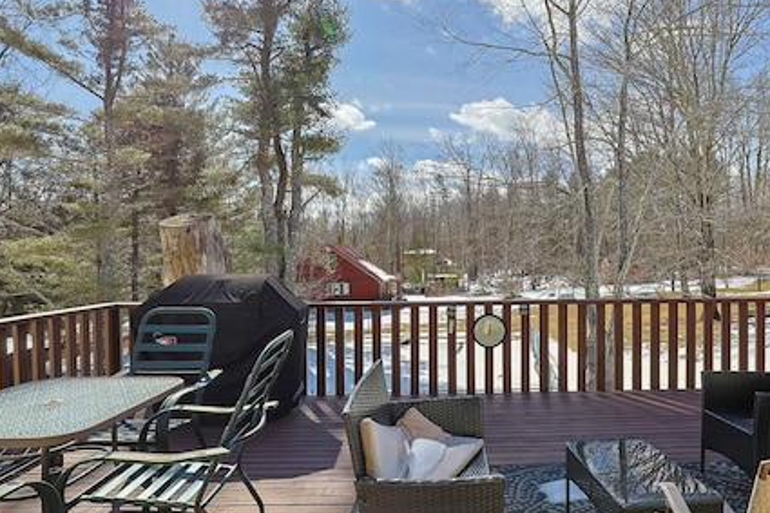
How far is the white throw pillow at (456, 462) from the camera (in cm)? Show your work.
Endpoints: (429, 478), (482, 439)
Real span ≈ 28.1 cm
Span in pixels = √((482 - 429)² + (478 - 439)²) = 66 px
Focal length ≈ 550 px
Distance = focal length · real span / span in pixels = 550 · 28.1 / 66 = 234.2 cm
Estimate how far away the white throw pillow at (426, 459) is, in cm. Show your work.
Endpoints: (426, 437), (426, 481)
Real span ≈ 17.7 cm
Span in pixels = 481 - 437 = 44 px
Distance = focal length · real span / span in pixels = 550 · 17.7 / 44 = 221.2 cm
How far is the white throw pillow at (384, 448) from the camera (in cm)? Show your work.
Endpoints: (384, 424), (384, 480)
Real span ≈ 20.2 cm
Span in pixels = 480 - 424 = 56 px
Distance = focal length · real span / span in pixels = 550 · 20.2 / 56 = 198.4 cm
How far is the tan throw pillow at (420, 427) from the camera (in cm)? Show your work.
Endpoints: (406, 411), (445, 441)
Real span ≈ 23.5 cm
Span in pixels = √((445 - 406)² + (441 - 411)²) = 49 px
Distance = focal length · real span / span in pixels = 550 · 23.5 / 49 = 263.8 cm
